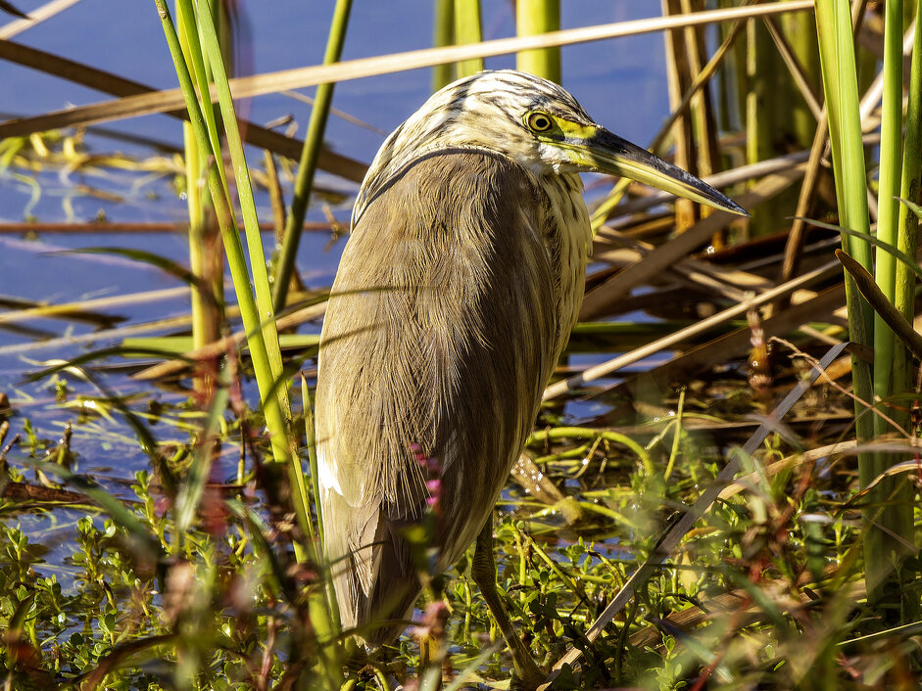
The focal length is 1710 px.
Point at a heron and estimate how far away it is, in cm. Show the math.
Location: (453, 330)
Edges: (360, 638), (531, 74)
Size in pixels = sqrt((531 - 360)**2 + (638 - 74)**2) = 589 px
Physical size ~ 23.0 cm
Distance from the camera = focal length * physical size / size in pixels = 1710 * 23.0 / 589 = 66.8 cm
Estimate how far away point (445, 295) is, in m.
0.658
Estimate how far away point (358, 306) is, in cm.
66.1
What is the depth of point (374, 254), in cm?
67.8
